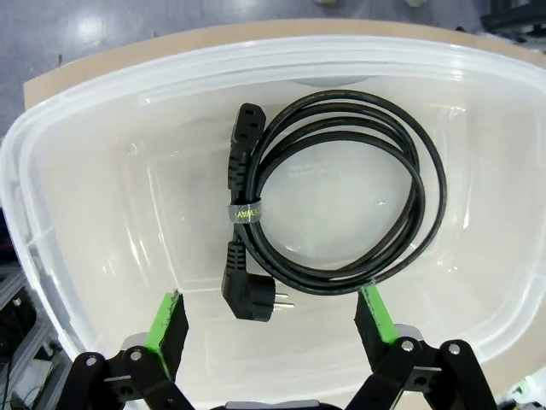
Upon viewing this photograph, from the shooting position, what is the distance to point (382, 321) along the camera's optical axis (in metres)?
0.11

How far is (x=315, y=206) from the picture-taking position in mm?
235

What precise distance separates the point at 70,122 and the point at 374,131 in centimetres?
19.7

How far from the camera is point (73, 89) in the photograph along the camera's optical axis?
0.10 metres

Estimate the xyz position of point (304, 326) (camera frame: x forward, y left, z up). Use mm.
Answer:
(242, -26, -96)

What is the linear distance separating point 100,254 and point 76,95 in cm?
14.1

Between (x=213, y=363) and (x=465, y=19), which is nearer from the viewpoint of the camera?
(x=213, y=363)

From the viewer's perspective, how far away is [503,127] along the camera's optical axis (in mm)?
181

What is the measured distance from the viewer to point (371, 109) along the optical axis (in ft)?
0.64

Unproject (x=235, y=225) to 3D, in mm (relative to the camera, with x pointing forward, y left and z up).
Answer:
(211, 25, -11)

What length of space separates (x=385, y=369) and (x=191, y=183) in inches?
7.10

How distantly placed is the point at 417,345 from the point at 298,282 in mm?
143

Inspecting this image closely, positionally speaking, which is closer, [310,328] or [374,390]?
[374,390]

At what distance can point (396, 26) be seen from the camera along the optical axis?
0.20 meters

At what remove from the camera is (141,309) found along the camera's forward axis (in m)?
0.24

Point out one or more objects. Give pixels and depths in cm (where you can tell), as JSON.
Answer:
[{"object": "bin", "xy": [51, 171], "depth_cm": 13.7}, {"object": "binned cable", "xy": [418, 214]}, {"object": "angled plug", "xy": [248, 295], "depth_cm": 21.9}, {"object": "small tie", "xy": [243, 211]}]

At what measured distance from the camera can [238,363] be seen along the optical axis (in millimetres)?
215

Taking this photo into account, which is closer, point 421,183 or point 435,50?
point 435,50
